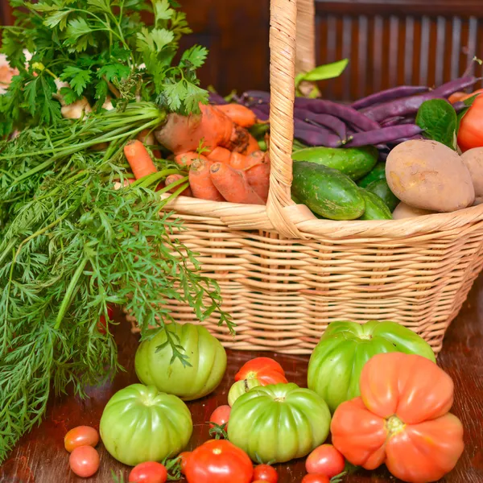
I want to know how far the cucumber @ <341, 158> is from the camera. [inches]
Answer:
42.1 inches
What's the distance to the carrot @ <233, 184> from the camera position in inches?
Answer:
38.7 inches
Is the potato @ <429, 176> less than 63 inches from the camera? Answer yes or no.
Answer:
yes
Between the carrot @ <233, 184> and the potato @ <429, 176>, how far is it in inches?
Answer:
7.4 inches
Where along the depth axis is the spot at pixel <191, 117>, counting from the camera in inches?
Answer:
40.5 inches
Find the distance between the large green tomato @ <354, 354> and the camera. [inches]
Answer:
34.5 inches
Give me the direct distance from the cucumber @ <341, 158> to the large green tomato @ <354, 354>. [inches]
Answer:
10.5 inches
